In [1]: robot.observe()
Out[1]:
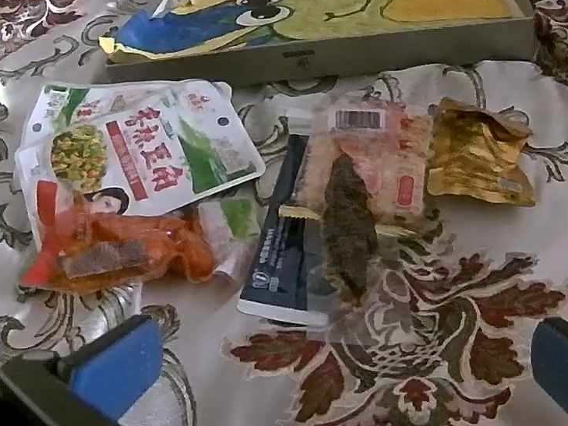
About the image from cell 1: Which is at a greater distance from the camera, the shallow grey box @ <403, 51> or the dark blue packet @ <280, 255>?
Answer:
Out of the shallow grey box @ <403, 51> and the dark blue packet @ <280, 255>, the one further from the camera is the shallow grey box.
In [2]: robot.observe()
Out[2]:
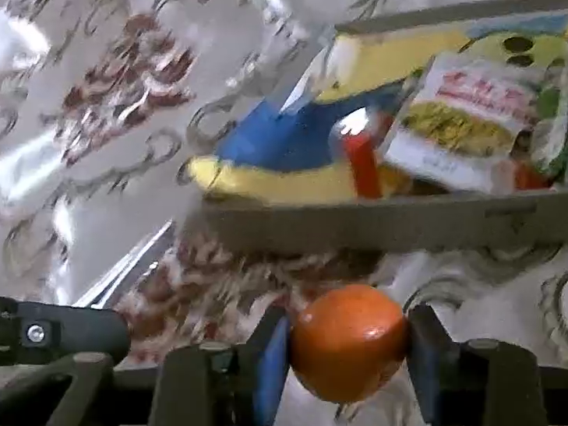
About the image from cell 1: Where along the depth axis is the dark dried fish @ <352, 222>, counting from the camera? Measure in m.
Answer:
Seen from the camera, the dark dried fish @ <352, 222> lies at a depth of 0.305 metres.
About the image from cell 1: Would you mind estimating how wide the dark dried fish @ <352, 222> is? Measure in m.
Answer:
To fit around the dark dried fish @ <352, 222>, the fingers should spread 0.029 metres.
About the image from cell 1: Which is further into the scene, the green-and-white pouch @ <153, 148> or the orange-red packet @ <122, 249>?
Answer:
As for the green-and-white pouch @ <153, 148> and the orange-red packet @ <122, 249>, the farther away is the green-and-white pouch.
